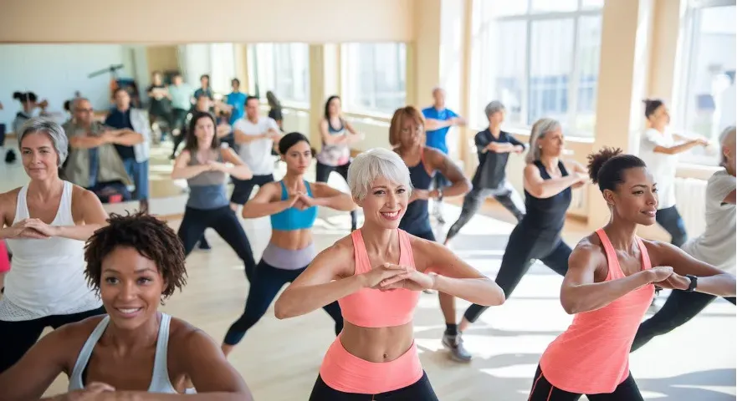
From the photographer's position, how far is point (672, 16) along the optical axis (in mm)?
5492

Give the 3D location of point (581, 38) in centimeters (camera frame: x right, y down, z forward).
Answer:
(220, -168, 691)

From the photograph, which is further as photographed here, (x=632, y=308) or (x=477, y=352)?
(x=477, y=352)

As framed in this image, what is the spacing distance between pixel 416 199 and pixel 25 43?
12.5 feet

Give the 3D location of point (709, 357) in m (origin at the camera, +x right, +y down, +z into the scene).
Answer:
(1.80, 0.83, 3.53)

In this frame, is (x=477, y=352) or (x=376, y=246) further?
(x=477, y=352)

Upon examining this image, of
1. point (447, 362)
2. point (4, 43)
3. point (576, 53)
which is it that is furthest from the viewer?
point (576, 53)

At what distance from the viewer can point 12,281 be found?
2541 millimetres

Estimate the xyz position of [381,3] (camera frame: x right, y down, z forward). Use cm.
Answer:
(14, -224, 763)

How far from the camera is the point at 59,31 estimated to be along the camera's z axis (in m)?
5.67

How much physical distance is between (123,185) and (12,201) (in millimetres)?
3424

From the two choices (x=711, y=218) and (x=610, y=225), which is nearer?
(x=610, y=225)

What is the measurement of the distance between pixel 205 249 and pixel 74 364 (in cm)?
416

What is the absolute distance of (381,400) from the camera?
2018mm

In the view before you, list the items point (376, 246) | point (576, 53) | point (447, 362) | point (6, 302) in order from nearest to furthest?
point (376, 246) → point (6, 302) → point (447, 362) → point (576, 53)

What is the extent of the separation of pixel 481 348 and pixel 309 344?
0.97 metres

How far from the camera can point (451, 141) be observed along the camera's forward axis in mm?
7973

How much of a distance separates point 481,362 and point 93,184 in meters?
3.67

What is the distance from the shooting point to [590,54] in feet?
22.4

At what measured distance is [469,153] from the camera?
798cm

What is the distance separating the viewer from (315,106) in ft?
24.8

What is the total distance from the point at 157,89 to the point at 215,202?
8.25 feet

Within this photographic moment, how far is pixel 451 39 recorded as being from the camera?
7.83 m
